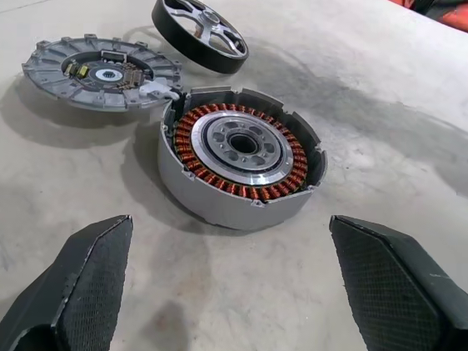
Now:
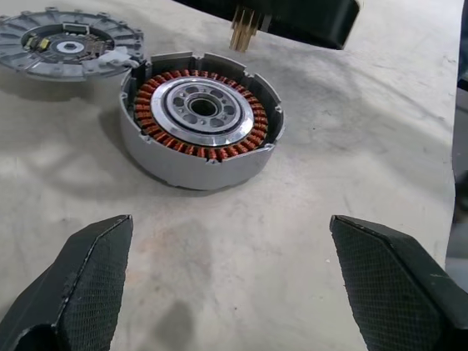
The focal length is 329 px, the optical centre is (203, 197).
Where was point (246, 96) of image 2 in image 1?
[284, 133]
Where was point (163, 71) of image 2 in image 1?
[202, 104]
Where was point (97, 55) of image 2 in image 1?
[135, 84]
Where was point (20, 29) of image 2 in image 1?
[60, 55]
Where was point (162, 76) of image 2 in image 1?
[201, 109]
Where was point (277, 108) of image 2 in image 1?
[317, 148]
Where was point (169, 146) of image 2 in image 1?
[210, 183]
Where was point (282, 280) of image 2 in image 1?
[326, 332]
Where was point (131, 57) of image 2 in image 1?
[171, 89]
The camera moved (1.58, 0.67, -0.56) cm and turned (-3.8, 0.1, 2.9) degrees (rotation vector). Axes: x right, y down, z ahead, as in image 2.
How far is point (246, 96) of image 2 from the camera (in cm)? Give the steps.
Match in image 1: (284, 133)
Lens distortion: small
With the camera's turn undone = (284, 133) rotated by (3.8, -0.1, -2.9) degrees = (281, 106)
Shift in x = 281 - 246 = 35 px
Pixels from centre = 281 - 203 = 78 px
Depth = (focal length * move right - pixels from centre * move ahead) / shift = (329 * 1.58 - 78 * (-0.56)) / 35 = (519.82 - (-43.68)) / 35 = 563.5 / 35 = 16.1 cm
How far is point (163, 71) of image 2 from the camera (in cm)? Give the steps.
Match in image 1: (202, 104)
Lens distortion: small
With the camera's turn undone = (202, 104) rotated by (3.8, -0.1, -2.9) degrees = (196, 80)
Shift in x = 196 - 163 = 33 px
Pixels from centre = 196 - 203 = -7 px
Depth = (focal length * move right - pixels from centre * move ahead) / shift = (329 * 1.58 - (-7) * (-0.56)) / 33 = (519.82 - 3.92) / 33 = 515.9 / 33 = 15.6 cm
